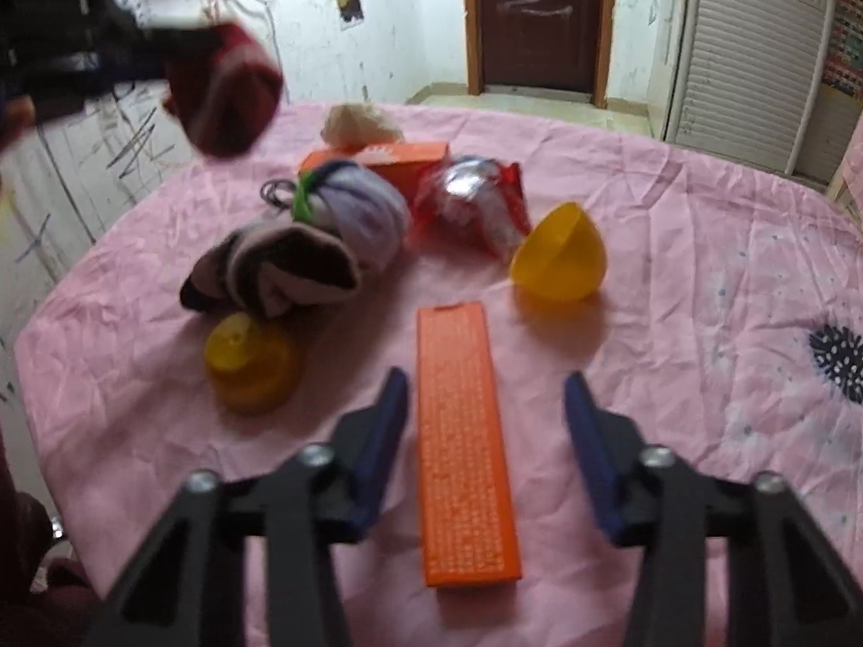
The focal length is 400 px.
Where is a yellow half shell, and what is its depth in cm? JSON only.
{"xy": [559, 262], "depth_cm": 15.4}
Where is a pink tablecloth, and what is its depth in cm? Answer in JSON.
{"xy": [705, 397], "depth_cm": 13.1}
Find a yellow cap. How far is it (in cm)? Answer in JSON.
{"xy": [250, 362], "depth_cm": 12.3}
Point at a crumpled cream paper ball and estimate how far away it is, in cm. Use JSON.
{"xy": [359, 123], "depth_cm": 22.5}
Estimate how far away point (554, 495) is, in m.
0.111
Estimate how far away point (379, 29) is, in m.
1.713
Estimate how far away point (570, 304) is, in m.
0.167
